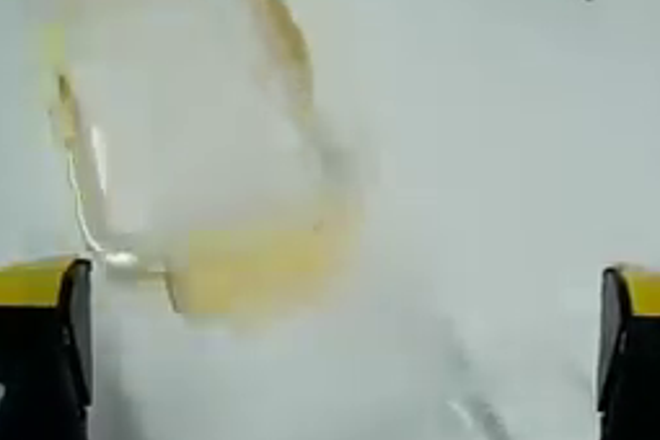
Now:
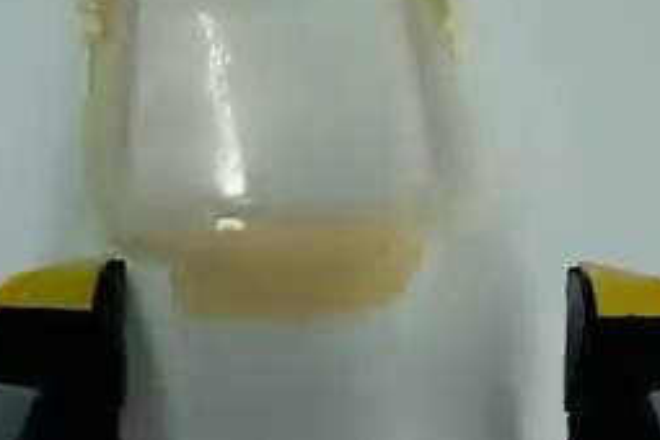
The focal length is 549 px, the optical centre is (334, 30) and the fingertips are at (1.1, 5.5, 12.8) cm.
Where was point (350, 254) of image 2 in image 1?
[284, 238]
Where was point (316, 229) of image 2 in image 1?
[254, 224]
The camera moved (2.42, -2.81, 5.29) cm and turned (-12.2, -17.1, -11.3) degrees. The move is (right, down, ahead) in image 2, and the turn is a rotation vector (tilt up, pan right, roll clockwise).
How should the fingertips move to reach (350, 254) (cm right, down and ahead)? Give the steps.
Same point in image 1: (284, 238)
Lens distortion: significant, but it mostly cancels in the depth
Corrected for the turn = (284, 238) rotated by (12.2, 17.1, 11.3) degrees = (420, 116)
Disparity in y = 116 − 254 = -138 px
Pixels from centre = 116 − 30 = 86 px
Depth = (focal length × move down − pixels from centre × move ahead) / disparity = (549 × (-2.81) − 86 × 5.29) / (-138) = (-1542.69 − 454.94) / (-138) = -1997.63 / (-138) = 14.5 cm
Right of the camera ≈ 0.4 cm
Down from the camera ≈ 6.3 cm
Offset = (right, down, depth) − fingertips = (0.4, 6.3, 14.5) − (1.1, 5.5, 12.8) = (-0.7, 0.8, 1.7) cm
Between the fingers? no
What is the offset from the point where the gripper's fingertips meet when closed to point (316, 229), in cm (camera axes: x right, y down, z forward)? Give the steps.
Same point in image 1: (254, 224)
Lens distortion: small
Corrected for the turn = (254, 224) rotated by (12.2, 17.1, 11.3) degrees = (395, 97)
Disparity in y = 97 − 229 = -132 px
Pixels from centre = 97 − 30 = 67 px
Depth = (focal length × move down − pixels from centre × move ahead) / disparity = (549 × (-2.81) − 67 × 5.29) / (-132) = (-1542.69 − 354.43) / (-132) = -1897.12 / (-132) = 14.4 cm
Right of the camera ≈ -0.5 cm
Down from the camera ≈ 5.4 cm
Offset = (right, down, depth) − fingertips = (-0.5, 5.4, 14.4) − (1.1, 5.5, 12.8) = (-1.6, -0.1, 1.6) cm
Between the fingers? no
